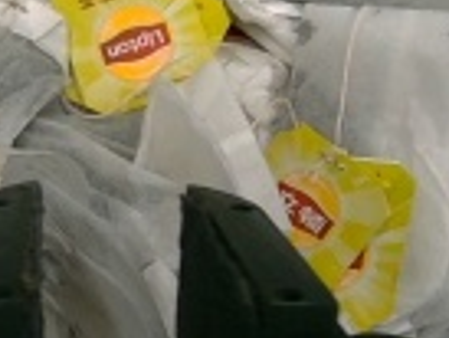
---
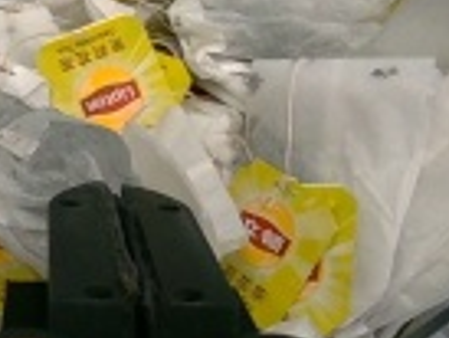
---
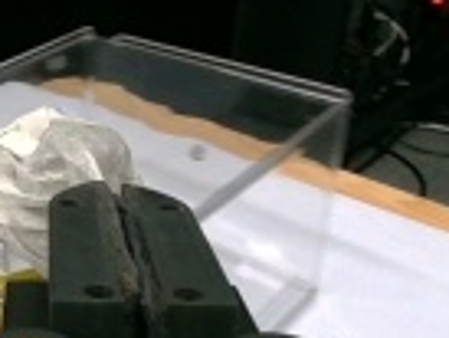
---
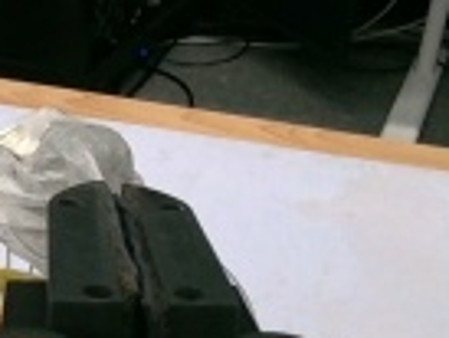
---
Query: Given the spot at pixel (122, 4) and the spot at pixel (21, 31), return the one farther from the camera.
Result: The spot at pixel (122, 4) lies farther out.
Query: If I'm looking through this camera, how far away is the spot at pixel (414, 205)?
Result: Depth: 32.7 cm.
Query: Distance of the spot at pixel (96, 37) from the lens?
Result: I'd say 159.8 cm.
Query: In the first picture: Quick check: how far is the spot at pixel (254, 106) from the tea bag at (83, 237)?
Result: Close to 6.3 cm.
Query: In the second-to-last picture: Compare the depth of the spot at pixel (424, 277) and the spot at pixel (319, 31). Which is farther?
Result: It's the spot at pixel (319, 31).
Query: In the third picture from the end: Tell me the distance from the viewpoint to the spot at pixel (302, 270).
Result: Roughly 16.3 cm from the viewpoint.
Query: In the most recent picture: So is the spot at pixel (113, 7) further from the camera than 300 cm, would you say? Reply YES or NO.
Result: NO
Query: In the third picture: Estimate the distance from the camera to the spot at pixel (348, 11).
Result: It's 152.2 cm away.
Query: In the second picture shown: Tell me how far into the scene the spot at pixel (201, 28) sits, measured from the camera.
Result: About 18.5 cm from the camera.
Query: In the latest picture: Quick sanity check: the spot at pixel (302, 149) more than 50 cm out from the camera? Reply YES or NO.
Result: NO
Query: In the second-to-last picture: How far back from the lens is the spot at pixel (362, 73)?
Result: The camera is 176.3 cm from the spot at pixel (362, 73).
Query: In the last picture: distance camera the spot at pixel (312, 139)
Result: Somewhere near 39.7 cm.
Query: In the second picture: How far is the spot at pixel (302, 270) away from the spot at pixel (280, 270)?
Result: approx 0.5 cm
